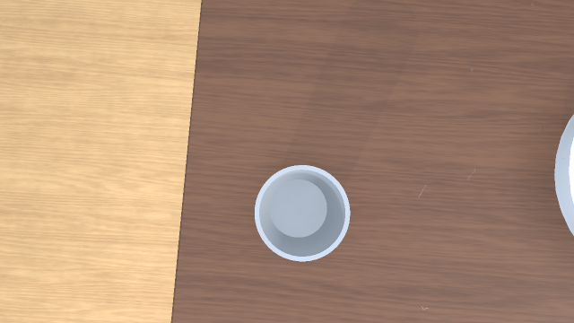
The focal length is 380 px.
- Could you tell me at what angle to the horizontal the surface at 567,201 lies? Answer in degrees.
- 77 deg
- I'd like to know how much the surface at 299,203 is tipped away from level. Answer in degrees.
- 0 deg
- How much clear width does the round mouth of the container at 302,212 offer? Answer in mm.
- 57 mm
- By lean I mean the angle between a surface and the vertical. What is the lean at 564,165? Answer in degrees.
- 12 deg
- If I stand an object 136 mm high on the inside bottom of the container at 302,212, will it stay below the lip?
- no
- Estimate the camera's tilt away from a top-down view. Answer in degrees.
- 5 deg
